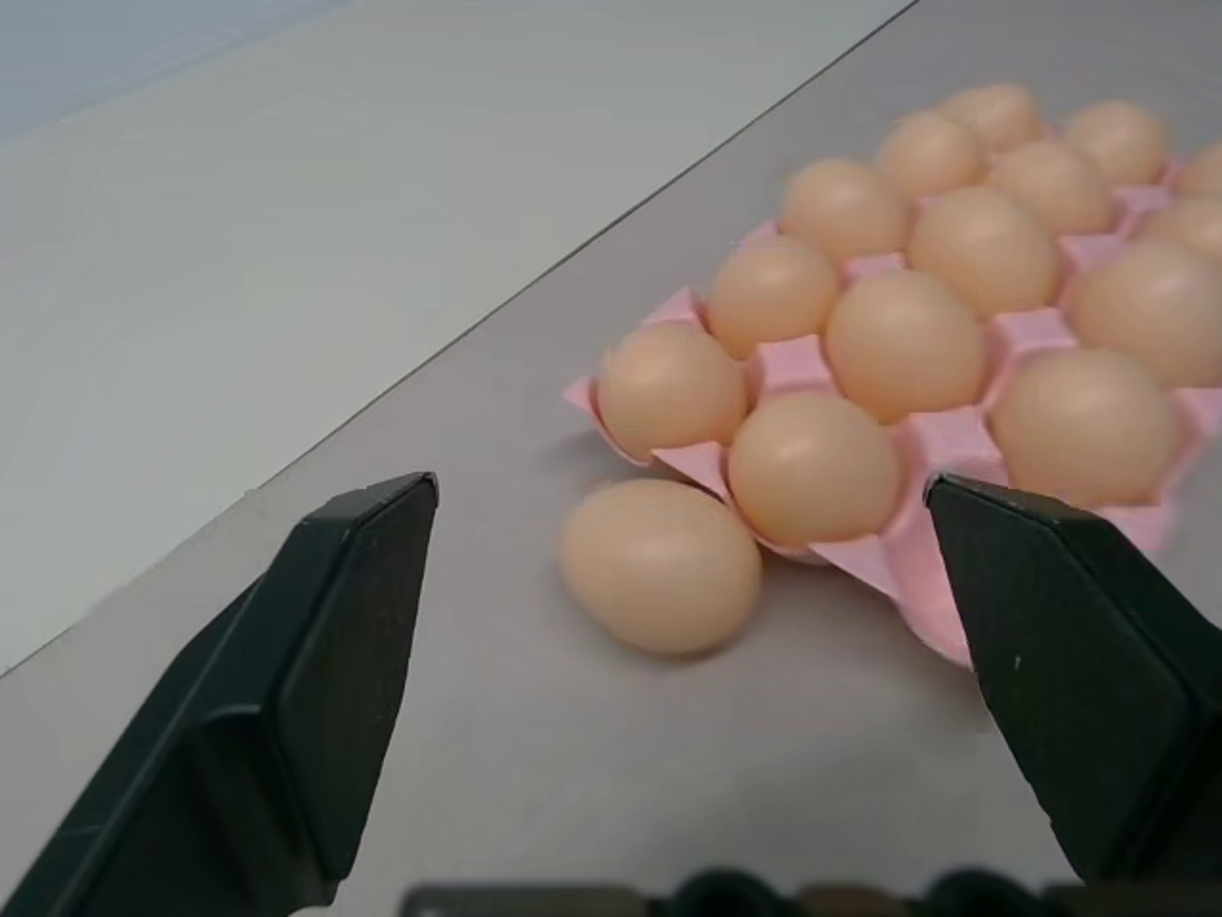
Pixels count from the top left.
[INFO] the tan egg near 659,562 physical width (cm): 4.5
